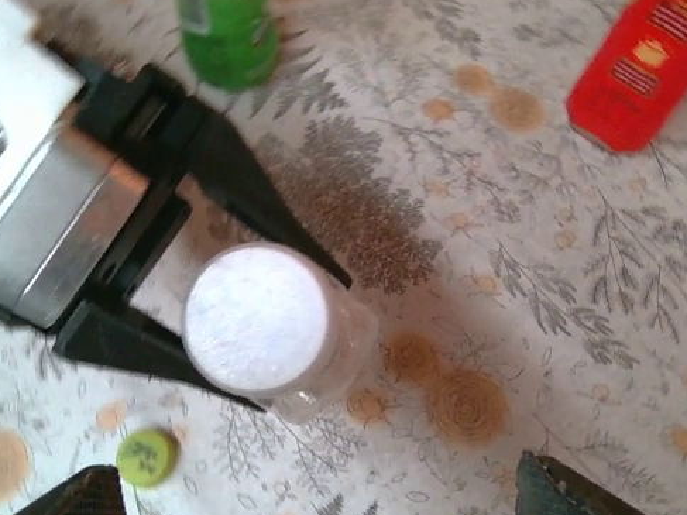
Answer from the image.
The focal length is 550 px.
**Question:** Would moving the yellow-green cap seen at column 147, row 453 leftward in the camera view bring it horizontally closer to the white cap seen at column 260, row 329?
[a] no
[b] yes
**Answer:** a

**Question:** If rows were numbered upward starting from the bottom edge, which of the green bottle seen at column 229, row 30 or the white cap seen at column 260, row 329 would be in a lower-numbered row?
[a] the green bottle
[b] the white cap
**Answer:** b

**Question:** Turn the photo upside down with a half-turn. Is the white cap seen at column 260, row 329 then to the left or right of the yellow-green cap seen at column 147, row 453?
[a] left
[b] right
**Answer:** a

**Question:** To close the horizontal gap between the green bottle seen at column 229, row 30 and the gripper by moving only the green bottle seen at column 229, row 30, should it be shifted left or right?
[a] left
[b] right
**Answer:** b

